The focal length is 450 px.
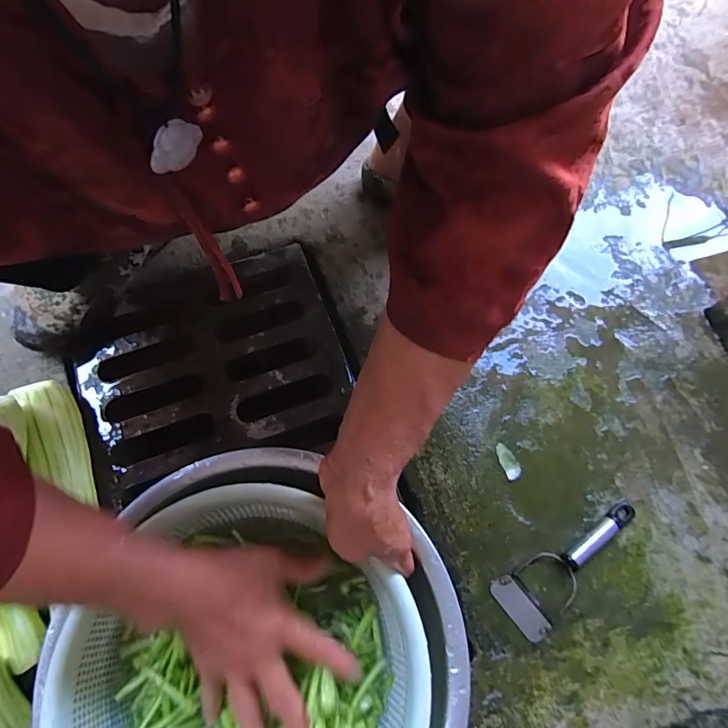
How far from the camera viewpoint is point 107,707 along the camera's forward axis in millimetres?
349

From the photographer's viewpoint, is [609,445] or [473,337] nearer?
[473,337]

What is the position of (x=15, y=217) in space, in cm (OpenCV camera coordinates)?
(-18.4, -7.7, 23.2)

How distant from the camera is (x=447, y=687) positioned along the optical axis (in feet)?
1.099

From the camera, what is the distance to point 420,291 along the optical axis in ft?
0.877

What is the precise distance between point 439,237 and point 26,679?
483 millimetres

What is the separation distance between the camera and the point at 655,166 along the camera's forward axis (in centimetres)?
68.5

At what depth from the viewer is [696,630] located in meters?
0.442

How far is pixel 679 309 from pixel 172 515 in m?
0.642

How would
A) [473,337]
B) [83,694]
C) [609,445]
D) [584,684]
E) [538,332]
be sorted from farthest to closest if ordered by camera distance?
1. [538,332]
2. [609,445]
3. [584,684]
4. [83,694]
5. [473,337]

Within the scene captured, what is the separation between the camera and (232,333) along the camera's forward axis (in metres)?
0.538

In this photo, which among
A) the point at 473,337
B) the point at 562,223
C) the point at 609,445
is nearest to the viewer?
the point at 562,223

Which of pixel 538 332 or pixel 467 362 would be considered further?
pixel 538 332

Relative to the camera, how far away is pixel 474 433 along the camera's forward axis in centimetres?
50.4

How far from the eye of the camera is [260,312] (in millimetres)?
547

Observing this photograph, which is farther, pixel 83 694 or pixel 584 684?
pixel 584 684

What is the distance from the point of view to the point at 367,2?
0.616 feet

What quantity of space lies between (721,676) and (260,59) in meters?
0.615

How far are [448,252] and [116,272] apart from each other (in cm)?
41.8

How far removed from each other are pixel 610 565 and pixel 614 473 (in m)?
0.097

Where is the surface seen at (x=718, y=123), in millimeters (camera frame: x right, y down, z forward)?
(554, -378, 726)

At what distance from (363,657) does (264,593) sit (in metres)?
0.113

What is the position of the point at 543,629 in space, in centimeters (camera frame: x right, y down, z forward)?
(16.8, 25.0, 42.3)
